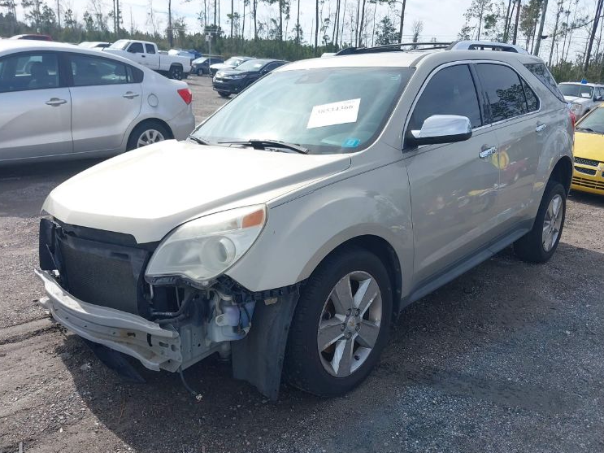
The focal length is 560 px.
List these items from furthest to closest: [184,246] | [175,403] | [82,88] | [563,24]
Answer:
1. [563,24]
2. [82,88]
3. [175,403]
4. [184,246]

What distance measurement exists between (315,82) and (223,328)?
201 cm

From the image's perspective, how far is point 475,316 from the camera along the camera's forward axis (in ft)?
13.7

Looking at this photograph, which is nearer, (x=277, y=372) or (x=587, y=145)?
(x=277, y=372)

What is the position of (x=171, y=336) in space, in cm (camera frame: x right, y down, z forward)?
(-57, 48, 246)

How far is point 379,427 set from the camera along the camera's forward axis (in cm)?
285

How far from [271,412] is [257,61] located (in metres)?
24.6

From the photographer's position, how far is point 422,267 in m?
3.49

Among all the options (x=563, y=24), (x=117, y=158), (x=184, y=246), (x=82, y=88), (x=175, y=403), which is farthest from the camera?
(x=563, y=24)

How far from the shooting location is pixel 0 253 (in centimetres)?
497

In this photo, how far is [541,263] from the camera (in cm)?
532

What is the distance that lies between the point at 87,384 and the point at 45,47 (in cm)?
551

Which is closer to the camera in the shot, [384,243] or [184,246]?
[184,246]

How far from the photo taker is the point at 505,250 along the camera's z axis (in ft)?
18.5

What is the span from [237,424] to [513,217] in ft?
9.41

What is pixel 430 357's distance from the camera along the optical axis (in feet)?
11.7

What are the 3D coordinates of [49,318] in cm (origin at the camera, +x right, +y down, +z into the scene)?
(-173, 63, 386)

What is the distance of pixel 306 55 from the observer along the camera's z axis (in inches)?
2254

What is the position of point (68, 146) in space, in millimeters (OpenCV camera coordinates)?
(-3021, -1031, 7300)

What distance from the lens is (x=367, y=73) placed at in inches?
147

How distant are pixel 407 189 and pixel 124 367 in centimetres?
183

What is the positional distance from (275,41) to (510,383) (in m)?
60.4

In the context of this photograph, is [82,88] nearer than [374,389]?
No
